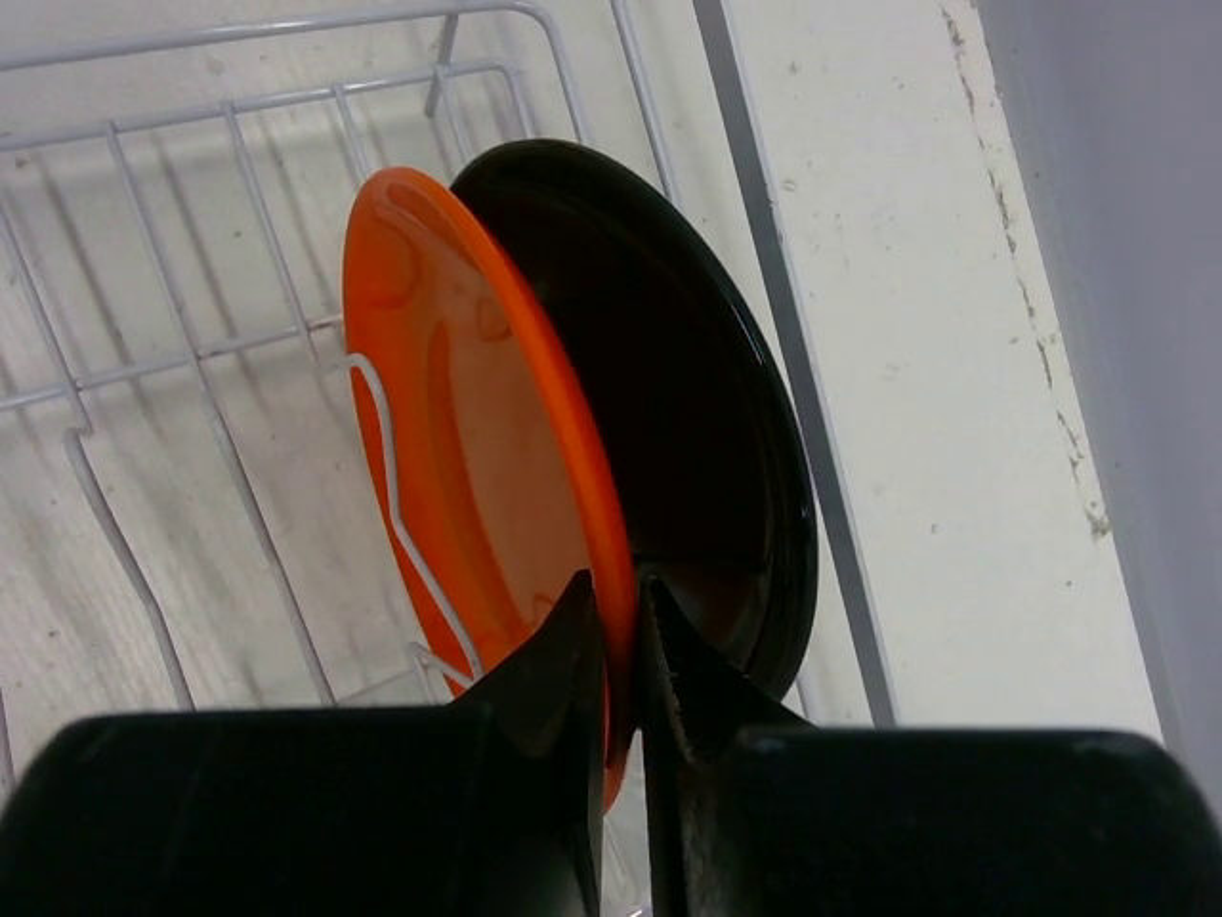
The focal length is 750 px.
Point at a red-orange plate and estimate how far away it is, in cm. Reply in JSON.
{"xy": [506, 488], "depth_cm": 18.2}
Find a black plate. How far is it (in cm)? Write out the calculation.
Pixel: (655, 325)
Edge pixels: (548, 140), (800, 661)
Size in the image = sqrt((800 - 548)^2 + (661 - 140)^2) = 579 px
Physical size ≈ 11.2 cm
Depth = focal length * physical size / size in the image = 750 * 11.2 / 579 = 14.5 cm
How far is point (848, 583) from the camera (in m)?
0.311
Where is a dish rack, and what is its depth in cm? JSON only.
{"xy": [167, 230], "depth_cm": 21.7}
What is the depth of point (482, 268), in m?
0.126
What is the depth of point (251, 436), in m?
0.229
